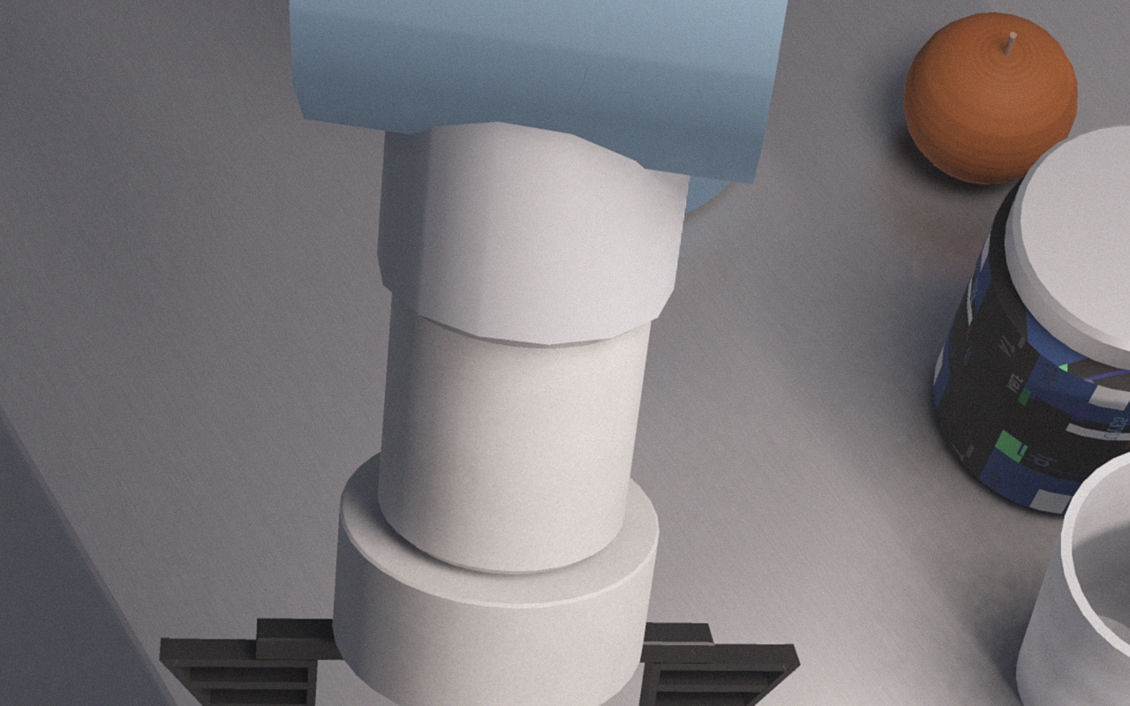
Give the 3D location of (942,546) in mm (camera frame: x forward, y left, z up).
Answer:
(713, -126, -64)

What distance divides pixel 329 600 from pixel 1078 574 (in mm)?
239

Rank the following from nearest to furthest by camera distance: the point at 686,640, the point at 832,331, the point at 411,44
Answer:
the point at 411,44, the point at 686,640, the point at 832,331

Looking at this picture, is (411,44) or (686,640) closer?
(411,44)

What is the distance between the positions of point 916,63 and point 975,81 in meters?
0.027

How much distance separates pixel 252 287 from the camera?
0.750 m

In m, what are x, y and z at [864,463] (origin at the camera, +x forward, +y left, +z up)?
(0.726, -0.102, -0.038)

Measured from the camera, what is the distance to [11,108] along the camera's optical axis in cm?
78.1

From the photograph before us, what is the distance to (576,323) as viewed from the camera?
415mm

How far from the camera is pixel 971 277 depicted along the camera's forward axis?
685 mm

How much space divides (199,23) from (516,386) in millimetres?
419

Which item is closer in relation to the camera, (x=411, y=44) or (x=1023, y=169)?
(x=411, y=44)

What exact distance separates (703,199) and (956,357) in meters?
0.117

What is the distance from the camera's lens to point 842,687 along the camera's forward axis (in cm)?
68.9

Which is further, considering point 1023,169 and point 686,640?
point 1023,169

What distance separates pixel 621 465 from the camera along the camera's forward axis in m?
0.449

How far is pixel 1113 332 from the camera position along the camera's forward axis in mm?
618

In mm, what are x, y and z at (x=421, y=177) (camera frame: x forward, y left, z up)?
(409, 27, 33)

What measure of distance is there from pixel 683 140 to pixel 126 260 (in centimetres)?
40.5

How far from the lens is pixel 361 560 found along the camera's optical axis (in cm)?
45.2

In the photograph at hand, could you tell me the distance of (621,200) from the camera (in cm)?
40.5

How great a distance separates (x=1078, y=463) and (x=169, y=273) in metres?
0.317

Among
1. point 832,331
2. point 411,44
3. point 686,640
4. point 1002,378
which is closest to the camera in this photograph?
point 411,44
